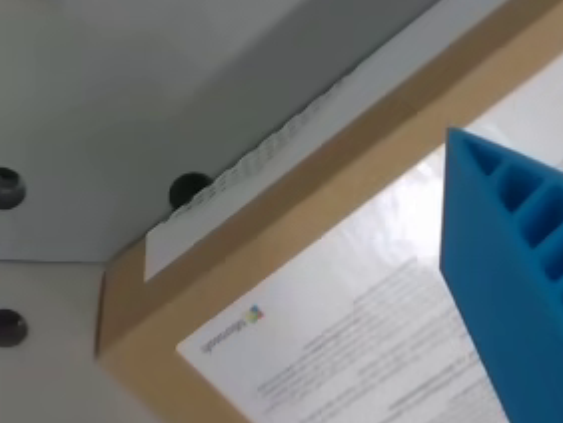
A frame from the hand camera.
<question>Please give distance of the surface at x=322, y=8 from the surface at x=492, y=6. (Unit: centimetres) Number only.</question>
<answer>6.0</answer>
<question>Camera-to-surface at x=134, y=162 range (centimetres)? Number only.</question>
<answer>43.4</answer>
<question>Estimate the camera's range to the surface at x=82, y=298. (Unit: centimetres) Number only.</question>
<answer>45.9</answer>
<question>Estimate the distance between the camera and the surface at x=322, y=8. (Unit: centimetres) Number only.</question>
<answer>41.2</answer>
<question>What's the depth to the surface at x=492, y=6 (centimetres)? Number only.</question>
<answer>38.1</answer>
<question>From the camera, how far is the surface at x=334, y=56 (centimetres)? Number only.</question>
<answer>42.0</answer>
